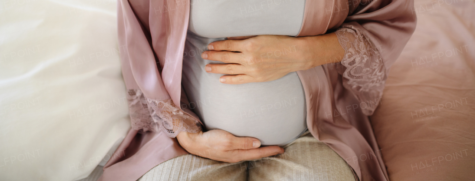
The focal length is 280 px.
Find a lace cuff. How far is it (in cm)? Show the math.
Location: (361, 68)
Edges: (349, 25), (374, 111)
Apparent size = √((374 - 349)² + (111 - 25)²) = 90 px
Actual size ≈ 16.0 cm
Distance = focal length × actual size / apparent size = 280 × 16.0 / 90 = 49.8 cm
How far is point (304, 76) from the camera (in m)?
0.488
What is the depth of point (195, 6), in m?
0.415
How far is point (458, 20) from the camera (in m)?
0.683
